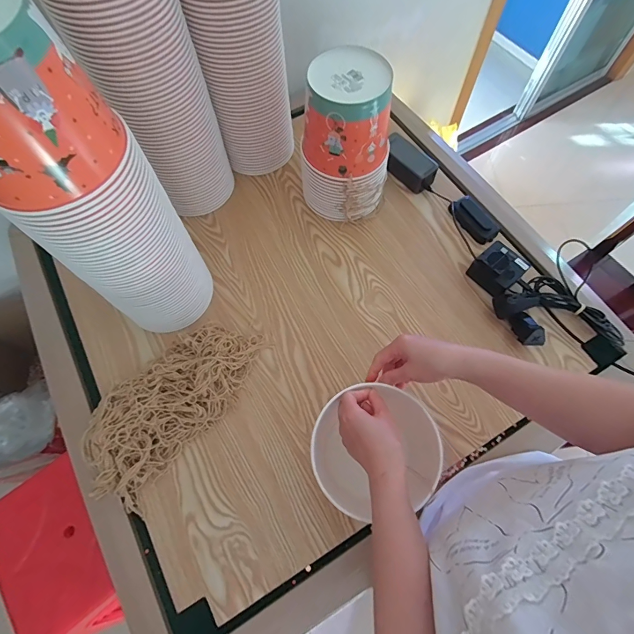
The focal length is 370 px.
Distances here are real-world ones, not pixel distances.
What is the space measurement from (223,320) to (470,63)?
1.329 metres

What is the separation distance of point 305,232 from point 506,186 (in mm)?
1545

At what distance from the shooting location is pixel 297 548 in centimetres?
54.0

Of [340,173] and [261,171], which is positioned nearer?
[340,173]

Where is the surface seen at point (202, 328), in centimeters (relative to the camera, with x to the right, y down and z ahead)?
(-19.7, 2.1, 64.2)

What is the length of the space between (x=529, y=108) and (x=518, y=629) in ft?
7.640

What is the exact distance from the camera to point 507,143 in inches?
71.78

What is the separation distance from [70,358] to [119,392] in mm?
157

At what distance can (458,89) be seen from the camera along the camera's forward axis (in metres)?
1.402

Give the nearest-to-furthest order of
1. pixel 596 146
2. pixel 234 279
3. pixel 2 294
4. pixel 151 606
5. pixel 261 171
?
pixel 151 606, pixel 234 279, pixel 261 171, pixel 2 294, pixel 596 146

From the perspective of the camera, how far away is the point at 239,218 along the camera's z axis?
30.07 inches

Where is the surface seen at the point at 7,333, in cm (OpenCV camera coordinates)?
(-87.6, 4.6, 104.8)

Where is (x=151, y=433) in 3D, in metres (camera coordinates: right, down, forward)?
(-0.252, 0.178, 0.567)

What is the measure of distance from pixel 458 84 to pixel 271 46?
106.9cm

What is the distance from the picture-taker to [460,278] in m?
0.705

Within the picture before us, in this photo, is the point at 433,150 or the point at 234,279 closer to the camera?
the point at 234,279

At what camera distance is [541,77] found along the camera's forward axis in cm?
181.4

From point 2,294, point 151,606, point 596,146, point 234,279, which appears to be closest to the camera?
point 151,606

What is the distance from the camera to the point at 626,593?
0.702 ft

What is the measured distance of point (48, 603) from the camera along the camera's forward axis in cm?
67.4

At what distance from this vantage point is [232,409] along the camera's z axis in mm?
611

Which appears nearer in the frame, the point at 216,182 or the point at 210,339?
the point at 210,339

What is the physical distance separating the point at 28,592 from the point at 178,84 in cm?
91.4
